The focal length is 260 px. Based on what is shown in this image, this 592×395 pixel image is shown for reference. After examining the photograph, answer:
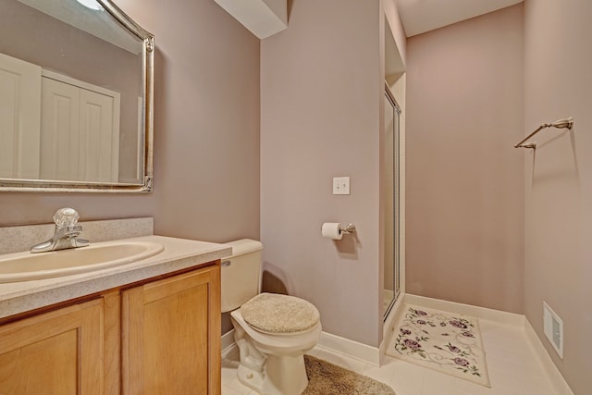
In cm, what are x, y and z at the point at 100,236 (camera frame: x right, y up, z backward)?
(-84, -17, -113)

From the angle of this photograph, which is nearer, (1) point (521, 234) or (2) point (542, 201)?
(2) point (542, 201)

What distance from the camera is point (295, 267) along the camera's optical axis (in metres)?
1.91

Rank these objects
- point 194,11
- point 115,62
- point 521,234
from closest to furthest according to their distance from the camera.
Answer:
point 115,62 → point 194,11 → point 521,234

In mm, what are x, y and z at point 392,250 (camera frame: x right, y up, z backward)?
(840, -458, -2303)

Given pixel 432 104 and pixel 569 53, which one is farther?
pixel 432 104

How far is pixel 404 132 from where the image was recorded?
8.32 ft

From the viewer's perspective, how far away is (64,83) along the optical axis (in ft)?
3.49

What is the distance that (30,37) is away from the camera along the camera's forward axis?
0.98 meters

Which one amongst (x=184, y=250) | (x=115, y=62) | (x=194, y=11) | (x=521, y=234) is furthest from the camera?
(x=521, y=234)

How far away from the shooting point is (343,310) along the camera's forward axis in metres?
1.74

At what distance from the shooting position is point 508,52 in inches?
84.4

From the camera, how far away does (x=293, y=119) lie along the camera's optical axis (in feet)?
6.26

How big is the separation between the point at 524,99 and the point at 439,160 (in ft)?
2.37

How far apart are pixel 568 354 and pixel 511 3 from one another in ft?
8.11

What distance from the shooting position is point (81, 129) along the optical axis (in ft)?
3.64

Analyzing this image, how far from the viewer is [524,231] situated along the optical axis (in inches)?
81.9

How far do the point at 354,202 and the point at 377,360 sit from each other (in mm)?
973

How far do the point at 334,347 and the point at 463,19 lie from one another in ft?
9.33

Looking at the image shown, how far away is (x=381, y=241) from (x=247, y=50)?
1641 millimetres

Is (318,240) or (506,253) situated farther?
(506,253)

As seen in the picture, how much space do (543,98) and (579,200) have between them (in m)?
0.81

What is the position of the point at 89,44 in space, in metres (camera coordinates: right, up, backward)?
(-0.89, 0.66, -1.14)
